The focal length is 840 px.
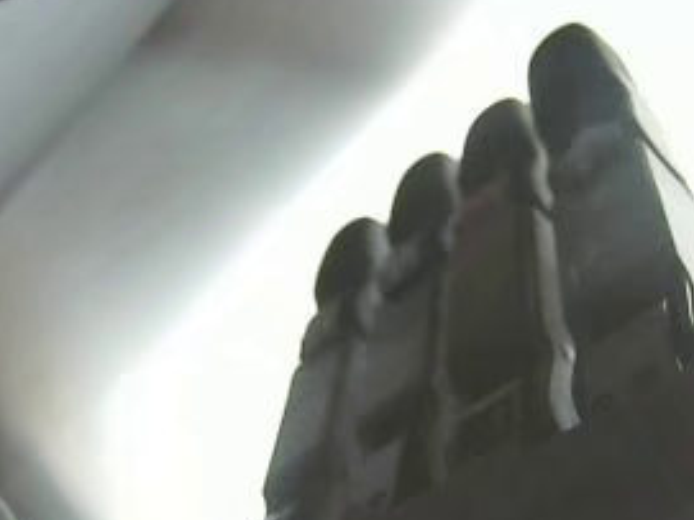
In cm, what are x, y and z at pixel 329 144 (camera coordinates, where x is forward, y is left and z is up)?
(42.9, 0.9, 5.6)

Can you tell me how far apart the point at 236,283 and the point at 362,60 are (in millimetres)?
129

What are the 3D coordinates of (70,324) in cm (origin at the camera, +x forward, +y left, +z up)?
(47.8, 15.7, -3.7)

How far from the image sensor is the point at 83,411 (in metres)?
0.487

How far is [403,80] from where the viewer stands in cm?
41.7

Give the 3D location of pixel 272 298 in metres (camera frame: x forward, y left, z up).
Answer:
(0.446, 0.039, -0.021)

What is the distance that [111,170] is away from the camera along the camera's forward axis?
0.456 meters

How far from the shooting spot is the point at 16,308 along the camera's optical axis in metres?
0.485

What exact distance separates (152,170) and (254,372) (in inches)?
4.70

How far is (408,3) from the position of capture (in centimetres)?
41.2

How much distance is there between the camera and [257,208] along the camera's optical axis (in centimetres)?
44.1

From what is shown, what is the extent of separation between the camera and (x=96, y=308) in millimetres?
473

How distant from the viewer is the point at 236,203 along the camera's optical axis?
17.45 inches

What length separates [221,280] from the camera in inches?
17.80
